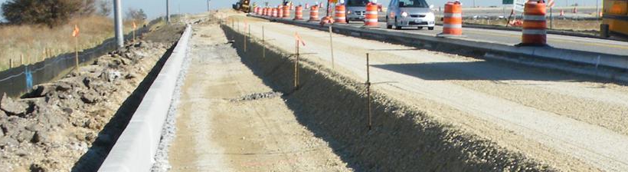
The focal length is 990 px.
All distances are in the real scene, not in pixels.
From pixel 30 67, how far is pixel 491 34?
17.8 metres

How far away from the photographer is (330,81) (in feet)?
48.5

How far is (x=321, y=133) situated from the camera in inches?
473

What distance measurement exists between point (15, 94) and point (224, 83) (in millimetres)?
4442

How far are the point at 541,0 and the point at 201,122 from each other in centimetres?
1055

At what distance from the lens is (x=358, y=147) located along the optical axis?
10561 mm

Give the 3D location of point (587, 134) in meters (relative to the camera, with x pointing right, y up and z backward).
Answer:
(2.54, -0.45, -9.04)

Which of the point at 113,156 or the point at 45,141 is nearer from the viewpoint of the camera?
the point at 113,156

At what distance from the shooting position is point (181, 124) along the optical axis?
13131 millimetres

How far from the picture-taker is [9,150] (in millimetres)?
10288

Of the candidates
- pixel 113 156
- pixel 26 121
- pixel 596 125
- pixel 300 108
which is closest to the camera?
pixel 113 156

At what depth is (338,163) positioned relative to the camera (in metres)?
9.91

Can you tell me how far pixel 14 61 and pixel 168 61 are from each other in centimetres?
1830

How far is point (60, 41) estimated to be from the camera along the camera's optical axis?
51118 mm

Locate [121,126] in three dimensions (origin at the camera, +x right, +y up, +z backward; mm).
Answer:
(-2563, -537, -13508)

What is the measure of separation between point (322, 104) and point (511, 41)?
1651 centimetres

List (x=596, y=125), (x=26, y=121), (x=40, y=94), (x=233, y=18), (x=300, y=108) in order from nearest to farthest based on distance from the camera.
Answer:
(x=596, y=125), (x=26, y=121), (x=300, y=108), (x=40, y=94), (x=233, y=18)

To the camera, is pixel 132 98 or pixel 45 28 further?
pixel 45 28

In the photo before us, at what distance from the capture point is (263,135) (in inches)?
471

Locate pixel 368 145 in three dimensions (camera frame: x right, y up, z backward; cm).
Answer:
(58, -62, -1040)

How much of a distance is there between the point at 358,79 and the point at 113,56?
13.1 meters

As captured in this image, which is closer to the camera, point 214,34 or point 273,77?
point 273,77

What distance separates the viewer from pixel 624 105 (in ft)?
36.9
